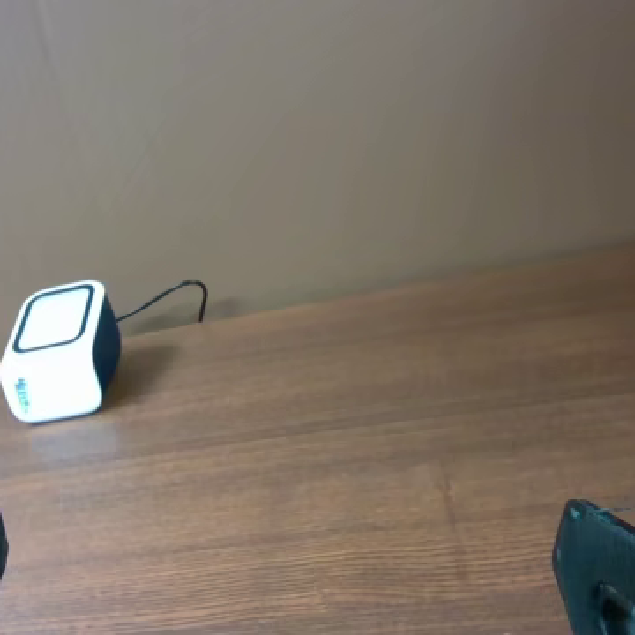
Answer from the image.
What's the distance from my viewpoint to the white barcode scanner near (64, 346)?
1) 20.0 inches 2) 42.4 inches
1)
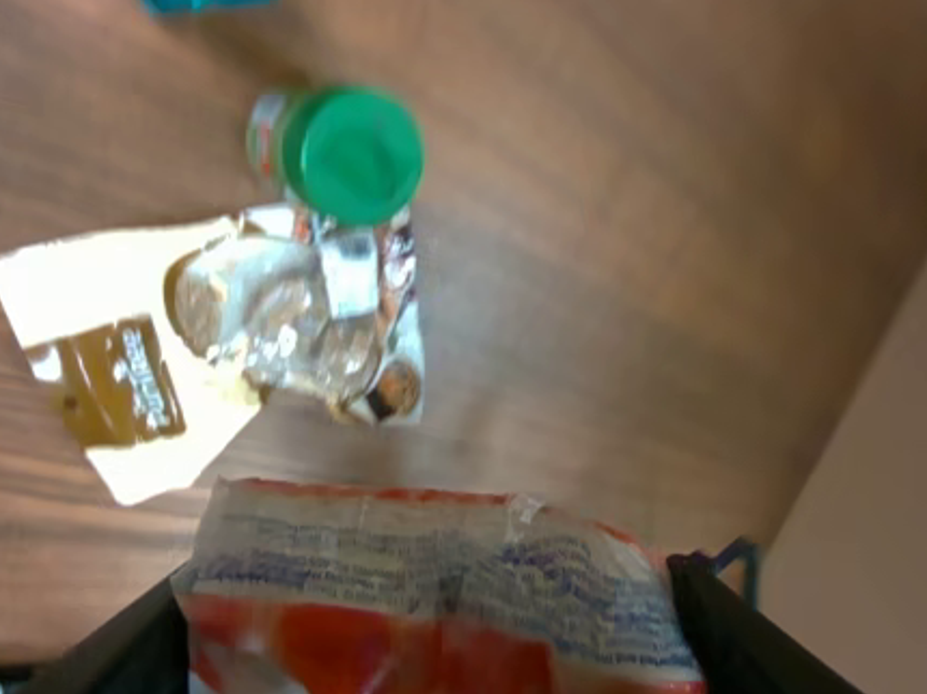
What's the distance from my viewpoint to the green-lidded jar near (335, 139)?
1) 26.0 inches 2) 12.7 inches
2)
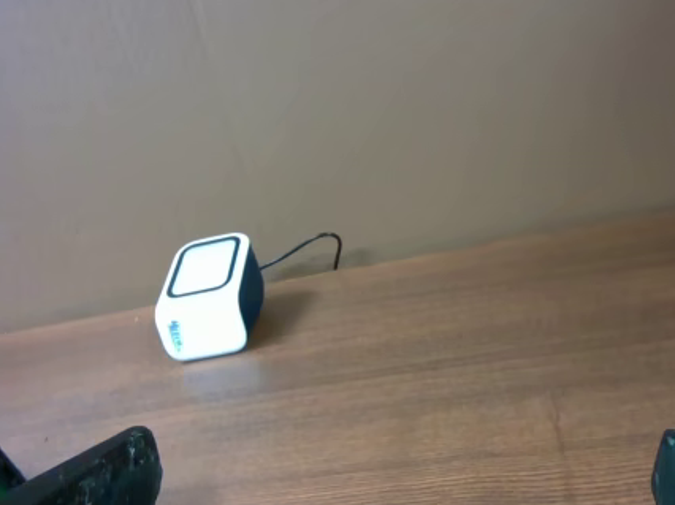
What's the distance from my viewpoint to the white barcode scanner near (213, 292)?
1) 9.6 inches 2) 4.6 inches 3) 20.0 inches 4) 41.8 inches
3)
